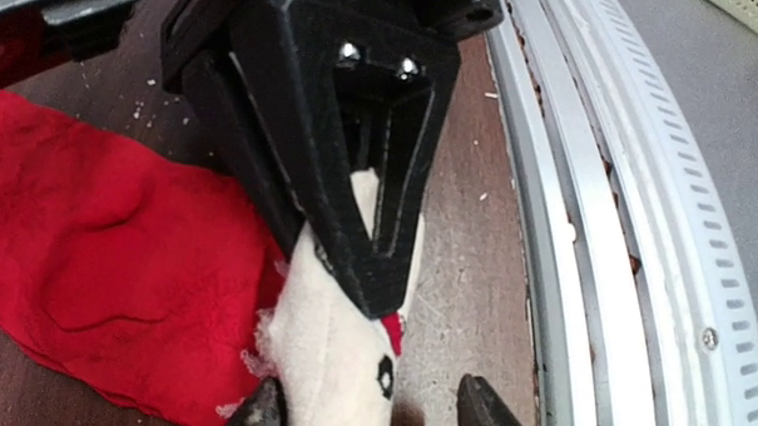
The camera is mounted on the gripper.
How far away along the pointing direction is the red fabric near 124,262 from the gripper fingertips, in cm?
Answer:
2.6 centimetres
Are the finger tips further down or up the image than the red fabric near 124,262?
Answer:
down
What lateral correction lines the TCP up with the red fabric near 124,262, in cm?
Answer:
left: 7.5 centimetres
